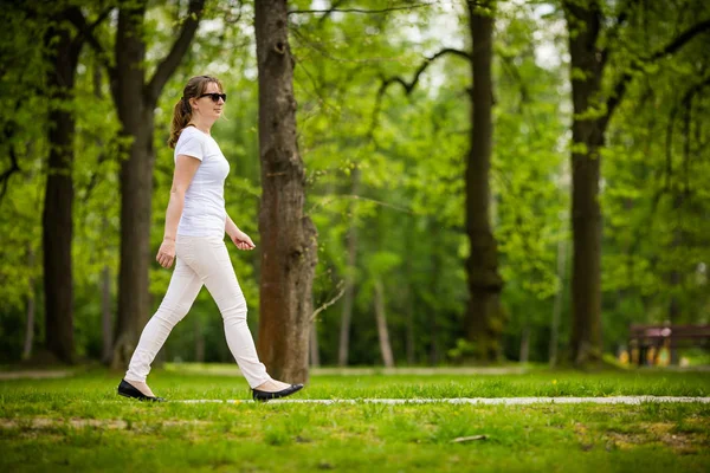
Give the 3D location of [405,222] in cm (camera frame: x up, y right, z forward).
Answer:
(72, 265, 4922)

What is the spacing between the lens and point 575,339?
766 inches

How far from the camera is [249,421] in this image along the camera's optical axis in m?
6.68

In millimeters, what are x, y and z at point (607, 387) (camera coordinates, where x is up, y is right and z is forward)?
(-1441, 2413, 8930)

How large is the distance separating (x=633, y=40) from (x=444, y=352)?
35782mm

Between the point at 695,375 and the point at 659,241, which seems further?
the point at 659,241

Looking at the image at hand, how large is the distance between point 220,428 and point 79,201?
2106cm

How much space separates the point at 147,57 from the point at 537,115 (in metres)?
14.2

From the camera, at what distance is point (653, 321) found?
44344 millimetres

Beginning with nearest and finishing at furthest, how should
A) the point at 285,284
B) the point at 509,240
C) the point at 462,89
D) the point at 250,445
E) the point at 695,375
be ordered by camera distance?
the point at 250,445, the point at 285,284, the point at 695,375, the point at 509,240, the point at 462,89

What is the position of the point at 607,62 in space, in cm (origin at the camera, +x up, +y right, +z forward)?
(395, 572, 2117)

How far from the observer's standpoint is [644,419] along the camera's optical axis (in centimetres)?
708

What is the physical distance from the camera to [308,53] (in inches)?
508

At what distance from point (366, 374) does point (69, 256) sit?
7.46 metres

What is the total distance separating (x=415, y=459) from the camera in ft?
19.3

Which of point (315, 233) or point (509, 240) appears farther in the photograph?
point (509, 240)

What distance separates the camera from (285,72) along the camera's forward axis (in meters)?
11.5

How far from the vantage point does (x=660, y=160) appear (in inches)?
979

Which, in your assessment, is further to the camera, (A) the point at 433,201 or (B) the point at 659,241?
(B) the point at 659,241

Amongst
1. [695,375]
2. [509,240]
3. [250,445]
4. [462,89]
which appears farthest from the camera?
[462,89]

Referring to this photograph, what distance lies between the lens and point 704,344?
27.2 metres

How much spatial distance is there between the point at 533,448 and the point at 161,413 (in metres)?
2.70

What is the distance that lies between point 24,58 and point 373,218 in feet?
102
